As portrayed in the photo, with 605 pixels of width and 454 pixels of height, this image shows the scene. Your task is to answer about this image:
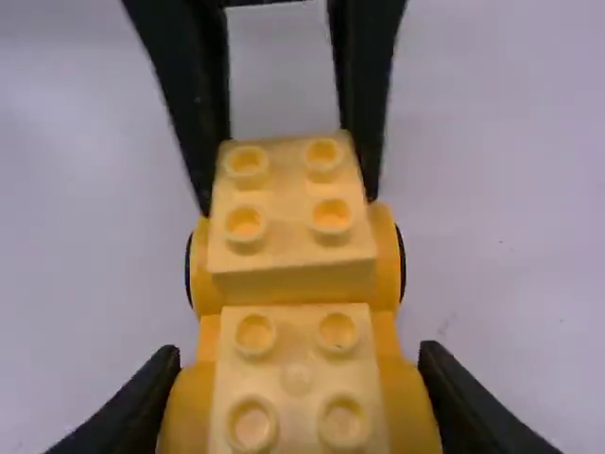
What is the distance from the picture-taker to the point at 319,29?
23.5 cm

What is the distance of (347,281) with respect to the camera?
0.079 m

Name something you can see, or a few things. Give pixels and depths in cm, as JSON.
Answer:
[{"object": "square yellow plastic block", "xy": [288, 181], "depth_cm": 8.3}]

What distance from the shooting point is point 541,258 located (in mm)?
134

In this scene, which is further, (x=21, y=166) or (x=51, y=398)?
(x=21, y=166)

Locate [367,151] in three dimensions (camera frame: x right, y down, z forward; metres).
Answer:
(0.015, -0.019, 0.087)

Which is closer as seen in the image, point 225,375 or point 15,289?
point 225,375

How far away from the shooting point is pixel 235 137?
17.4cm

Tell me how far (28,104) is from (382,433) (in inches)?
8.86

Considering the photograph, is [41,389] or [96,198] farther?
[96,198]

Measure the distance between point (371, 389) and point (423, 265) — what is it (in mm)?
71

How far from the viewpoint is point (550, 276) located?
5.12 inches

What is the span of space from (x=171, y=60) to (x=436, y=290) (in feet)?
0.344

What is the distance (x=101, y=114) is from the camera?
0.607 feet

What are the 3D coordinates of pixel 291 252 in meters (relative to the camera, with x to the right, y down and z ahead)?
(-0.002, 0.004, 0.076)

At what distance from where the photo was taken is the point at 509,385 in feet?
0.356

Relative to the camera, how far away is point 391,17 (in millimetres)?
77

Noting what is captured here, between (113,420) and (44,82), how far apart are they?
213mm
